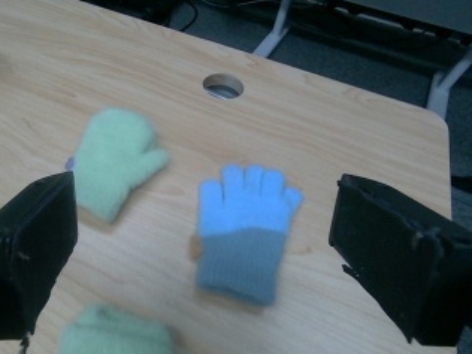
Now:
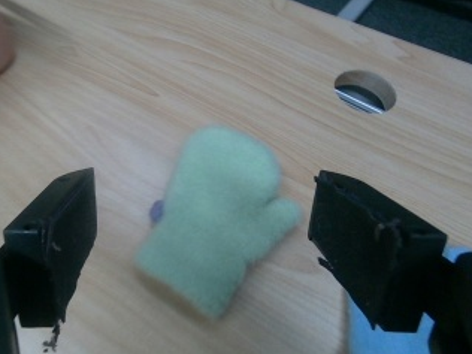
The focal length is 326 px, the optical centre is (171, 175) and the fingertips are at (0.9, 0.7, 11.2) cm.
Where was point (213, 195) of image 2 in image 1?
[107, 149]
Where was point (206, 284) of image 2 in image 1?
[100, 199]
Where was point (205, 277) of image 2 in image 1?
[100, 195]
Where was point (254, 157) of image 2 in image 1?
[135, 123]
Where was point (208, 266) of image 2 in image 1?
[102, 189]
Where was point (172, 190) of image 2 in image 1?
[80, 148]
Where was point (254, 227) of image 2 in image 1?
[135, 166]
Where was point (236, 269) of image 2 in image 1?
[120, 189]
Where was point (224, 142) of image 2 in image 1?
[115, 116]
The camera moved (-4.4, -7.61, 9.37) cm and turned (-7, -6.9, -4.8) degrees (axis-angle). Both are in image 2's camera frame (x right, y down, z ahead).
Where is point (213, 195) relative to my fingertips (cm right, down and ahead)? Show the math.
Same point in image 1: (107, 149)
Lens distortion: small
With the camera's turn undone = (107, 149) rotated by (7, 6.9, 4.8) degrees = (150, 105)
Disparity in y = 105 - 195 = -90 px
Pixels from centre = 105 - 175 = -70 px
Depth = (focal length × move down - pixels from centre × move ahead) / disparity = (326 × (-7.61) - (-70) × 9.37) / (-90) = (-2480.86 - (-655.9)) / (-90) = -1824.96 / (-90) = 20.3 cm
Right of the camera = (x - centre x) × depth / focal length = (213 - 171) × 20.3 / 326 = 2.6 cm
Down from the camera = (y - centre y) × depth / focal length = (195 - 175) × 20.3 / 326 = 1.2 cm
From the fingertips = (right, down, depth) - fingertips = (2.6, 1.2, 20.3) - (0.9, 0.7, 11.2) = (1.7, 0.5, 9.1) cm
Would closing now pinch that exact spot? no
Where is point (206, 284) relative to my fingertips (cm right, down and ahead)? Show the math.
Same point in image 1: (100, 199)
Lens distortion: small
With the camera's turn undone = (100, 199) rotated by (7, 6.9, 4.8) degrees = (140, 155)
Disparity in y = 155 - 284 = -129 px
Pixels from centre = 155 - 175 = -20 px
Depth = (focal length × move down - pixels from centre × move ahead) / disparity = (326 × (-7.61) - (-20) × 9.37) / (-129) = (-2480.86 - (-187.4)) / (-129) = -2293.46 / (-129) = 17.8 cm
Right of the camera = (x - centre x) × depth / focal length = (206 - 171) × 17.8 / 326 = 1.9 cm
Down from the camera = (y - centre y) × depth / focal length = (284 - 175) × 17.8 / 326 = 6.0 cm
From the fingertips = (right, down, depth) - fingertips = (1.9, 6.0, 17.8) - (0.9, 0.7, 11.2) = (1.0, 5.3, 6.6) cm
Would closing now pinch that exact spot? no
